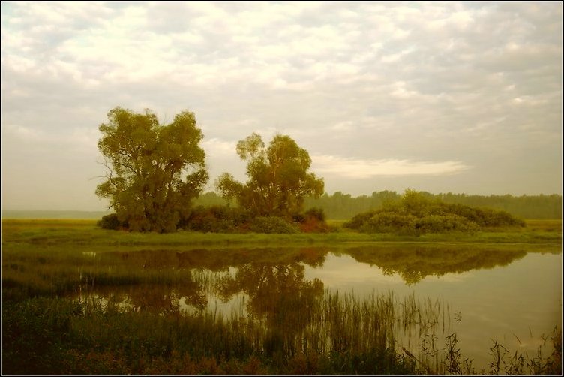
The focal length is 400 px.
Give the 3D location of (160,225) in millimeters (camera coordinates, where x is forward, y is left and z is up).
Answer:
(40438, 12159, -3727)

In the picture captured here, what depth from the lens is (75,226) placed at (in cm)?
3994

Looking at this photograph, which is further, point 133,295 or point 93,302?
point 133,295

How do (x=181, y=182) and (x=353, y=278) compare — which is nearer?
(x=353, y=278)

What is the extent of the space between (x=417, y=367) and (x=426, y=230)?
40.3 metres

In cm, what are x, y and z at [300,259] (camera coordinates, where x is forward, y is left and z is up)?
(2795, -128, -492)

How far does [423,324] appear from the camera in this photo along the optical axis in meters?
12.0

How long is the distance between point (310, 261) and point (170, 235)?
54.8ft

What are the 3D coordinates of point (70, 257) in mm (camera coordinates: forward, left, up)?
(19609, 10277, -3377)

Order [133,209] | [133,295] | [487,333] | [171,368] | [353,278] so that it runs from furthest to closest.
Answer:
[133,209] → [353,278] → [133,295] → [487,333] → [171,368]

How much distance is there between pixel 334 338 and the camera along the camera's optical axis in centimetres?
994

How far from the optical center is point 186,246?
3456 centimetres

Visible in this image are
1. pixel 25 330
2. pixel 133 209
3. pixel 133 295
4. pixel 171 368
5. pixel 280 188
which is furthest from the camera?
pixel 280 188

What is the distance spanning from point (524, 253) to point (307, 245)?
17.8 meters

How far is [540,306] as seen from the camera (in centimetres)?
1432

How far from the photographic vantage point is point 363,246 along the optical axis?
125 feet

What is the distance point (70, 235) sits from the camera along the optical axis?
109ft

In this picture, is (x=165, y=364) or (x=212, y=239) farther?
(x=212, y=239)

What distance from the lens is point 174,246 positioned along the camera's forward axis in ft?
112

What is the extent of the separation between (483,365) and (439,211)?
142 ft

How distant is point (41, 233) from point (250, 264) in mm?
18784

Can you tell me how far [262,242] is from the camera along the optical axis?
39875 mm

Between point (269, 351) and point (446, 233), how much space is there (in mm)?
40160
